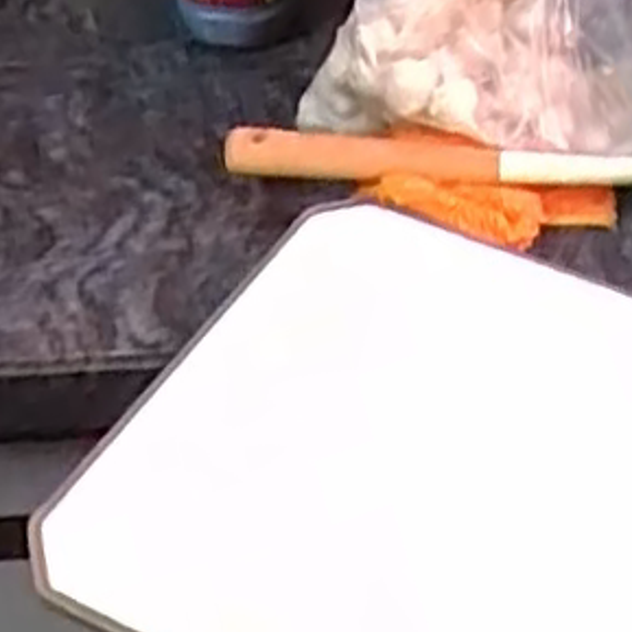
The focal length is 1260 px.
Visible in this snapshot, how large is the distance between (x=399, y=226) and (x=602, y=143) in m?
0.118

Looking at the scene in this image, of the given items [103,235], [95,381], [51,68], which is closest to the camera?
[95,381]

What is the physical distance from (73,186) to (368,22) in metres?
0.187

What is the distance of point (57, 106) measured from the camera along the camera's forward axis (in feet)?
2.490

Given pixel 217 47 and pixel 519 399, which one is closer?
pixel 519 399

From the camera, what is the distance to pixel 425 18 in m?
0.626

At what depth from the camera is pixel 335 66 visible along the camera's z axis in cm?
67.3

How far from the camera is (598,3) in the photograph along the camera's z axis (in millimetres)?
647

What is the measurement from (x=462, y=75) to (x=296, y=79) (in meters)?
0.147

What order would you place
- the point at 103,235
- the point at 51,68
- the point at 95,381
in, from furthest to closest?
the point at 51,68 > the point at 103,235 > the point at 95,381

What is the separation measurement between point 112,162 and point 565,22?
10.27 inches

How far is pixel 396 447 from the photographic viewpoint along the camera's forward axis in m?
0.638

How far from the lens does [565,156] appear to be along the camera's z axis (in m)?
0.632

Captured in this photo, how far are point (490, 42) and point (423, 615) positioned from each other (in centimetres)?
29.6

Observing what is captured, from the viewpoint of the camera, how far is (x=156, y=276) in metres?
0.651

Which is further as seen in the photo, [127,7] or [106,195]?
[127,7]

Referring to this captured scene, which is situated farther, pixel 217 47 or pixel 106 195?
pixel 217 47

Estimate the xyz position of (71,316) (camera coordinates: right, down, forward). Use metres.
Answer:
(-0.119, 0.000, 0.635)

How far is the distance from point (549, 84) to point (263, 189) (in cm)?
16.2

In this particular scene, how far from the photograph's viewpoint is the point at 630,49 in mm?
658

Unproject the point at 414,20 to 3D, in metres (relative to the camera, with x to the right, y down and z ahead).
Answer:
(0.049, -0.145, 0.626)

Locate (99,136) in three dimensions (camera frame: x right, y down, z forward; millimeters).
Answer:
(-123, -102, 746)

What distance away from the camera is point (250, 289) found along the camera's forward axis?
608mm
